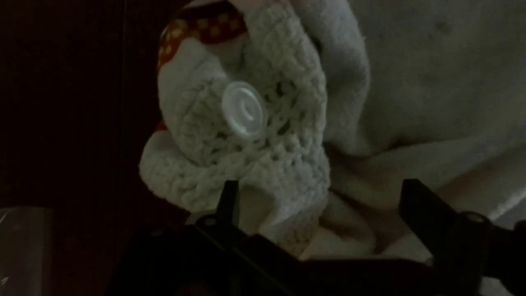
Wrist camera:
Measure the width of the pale round button seen at (244,110) from the image. In mm, please.
23

I'd like the distance from the camera to the pale round button seen at (244,110). In mm, please.
161

Need the pale round button seen at (244,110)'s length. In mm, please.
33

